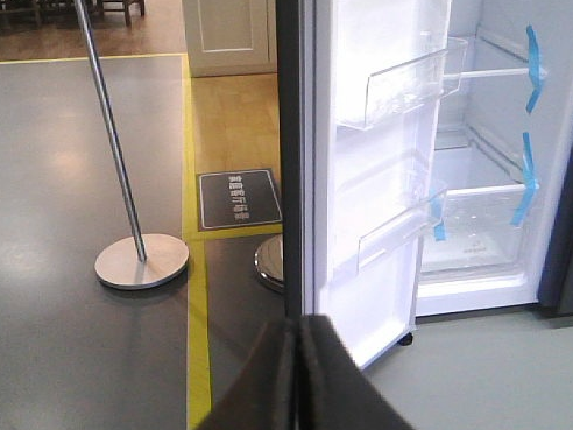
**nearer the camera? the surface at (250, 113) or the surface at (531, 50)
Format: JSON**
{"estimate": "surface at (531, 50)"}

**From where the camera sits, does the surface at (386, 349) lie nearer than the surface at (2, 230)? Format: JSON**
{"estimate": true}

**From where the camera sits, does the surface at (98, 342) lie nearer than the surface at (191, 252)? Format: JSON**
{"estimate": true}

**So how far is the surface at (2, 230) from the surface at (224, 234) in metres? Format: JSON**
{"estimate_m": 0.75}

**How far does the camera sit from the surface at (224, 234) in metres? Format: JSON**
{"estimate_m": 1.88}

